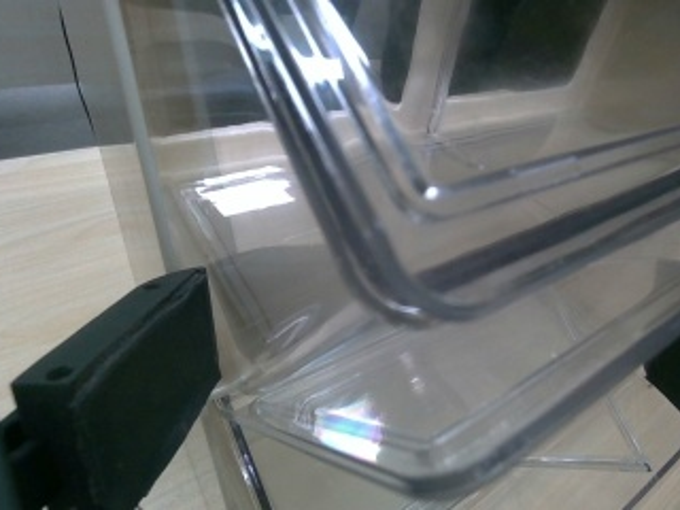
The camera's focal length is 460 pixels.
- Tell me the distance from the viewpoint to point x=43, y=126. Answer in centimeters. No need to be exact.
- about 131 centimeters
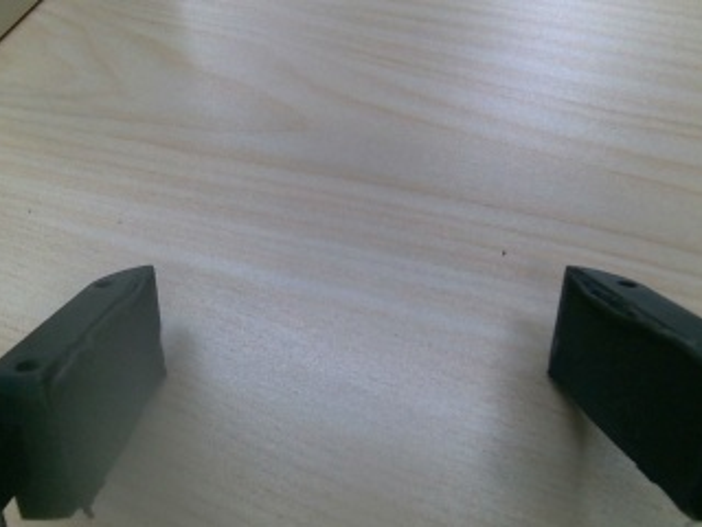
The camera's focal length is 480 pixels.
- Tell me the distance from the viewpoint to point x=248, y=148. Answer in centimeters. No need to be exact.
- about 13 centimeters
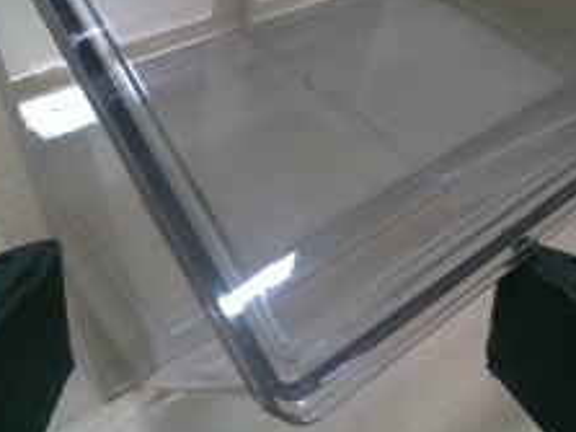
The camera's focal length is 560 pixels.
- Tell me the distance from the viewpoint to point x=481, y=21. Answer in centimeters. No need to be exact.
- about 29 centimeters
